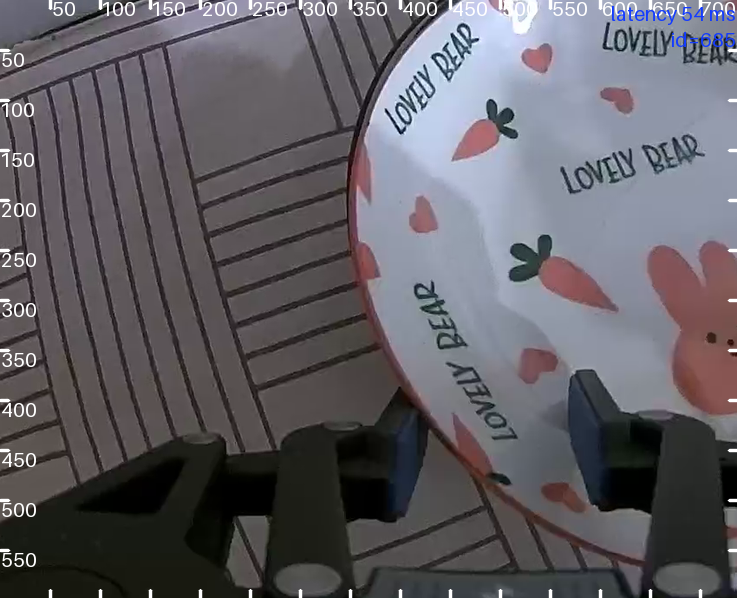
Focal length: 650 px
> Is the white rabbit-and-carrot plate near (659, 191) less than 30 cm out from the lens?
yes
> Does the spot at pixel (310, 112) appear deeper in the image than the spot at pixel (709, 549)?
yes
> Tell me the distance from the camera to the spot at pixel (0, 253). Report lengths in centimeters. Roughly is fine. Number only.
21
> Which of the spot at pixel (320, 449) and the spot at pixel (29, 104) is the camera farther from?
spot at pixel (29, 104)
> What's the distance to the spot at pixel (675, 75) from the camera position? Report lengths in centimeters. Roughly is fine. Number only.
18
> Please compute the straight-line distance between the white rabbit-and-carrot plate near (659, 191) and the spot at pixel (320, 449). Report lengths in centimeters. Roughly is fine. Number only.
14
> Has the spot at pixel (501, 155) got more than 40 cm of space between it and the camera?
no
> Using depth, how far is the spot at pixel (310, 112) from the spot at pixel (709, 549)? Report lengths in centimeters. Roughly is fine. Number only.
19
